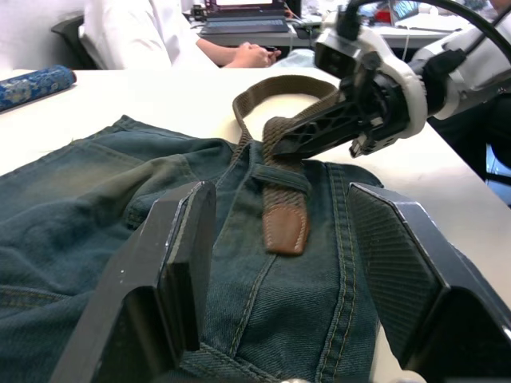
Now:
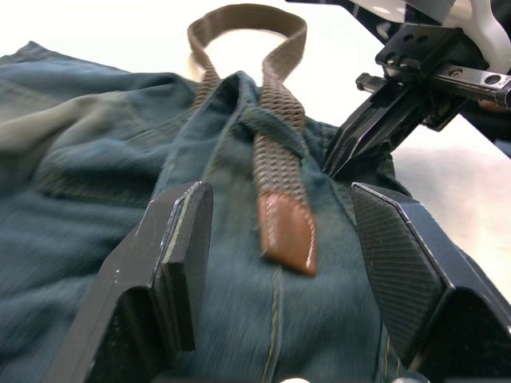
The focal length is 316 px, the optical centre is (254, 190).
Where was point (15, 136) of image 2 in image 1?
[113, 187]
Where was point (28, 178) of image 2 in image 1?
[119, 215]
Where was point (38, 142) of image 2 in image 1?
[126, 191]
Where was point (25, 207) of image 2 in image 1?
[117, 234]
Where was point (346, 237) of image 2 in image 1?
[324, 264]
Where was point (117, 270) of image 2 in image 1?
on the gripper
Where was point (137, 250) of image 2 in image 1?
on the gripper
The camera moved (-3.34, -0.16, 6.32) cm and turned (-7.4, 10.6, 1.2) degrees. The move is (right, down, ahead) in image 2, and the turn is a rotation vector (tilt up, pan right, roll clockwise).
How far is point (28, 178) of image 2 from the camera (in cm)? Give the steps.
In image 1: (119, 215)
Lens distortion: small
With the camera's turn undone = (119, 215) rotated by (7.4, -10.6, -1.2) degrees = (44, 178)
Shift in x = 44 - 28 = 16 px
Pixels from centre = 44 - 254 = -210 px
Depth = (focal length × move right - pixels from centre × move ahead) / shift = (316 × (-3.34) - (-210) × 6.32) / 16 = (-1055.44 - (-1327.2)) / 16 = 271.76 / 16 = 17.0 cm
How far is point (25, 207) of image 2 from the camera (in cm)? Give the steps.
In image 1: (117, 234)
Lens distortion: small
With the camera's turn undone = (117, 234) rotated by (7.4, -10.6, -1.2) degrees = (43, 199)
Shift in x = 43 - 25 = 18 px
Pixels from centre = 43 - 254 = -211 px
Depth = (focal length × move right - pixels from centre × move ahead) / shift = (316 × (-3.34) - (-211) × 6.32) / 18 = (-1055.44 - (-1333.52)) / 18 = 278.08 / 18 = 15.4 cm
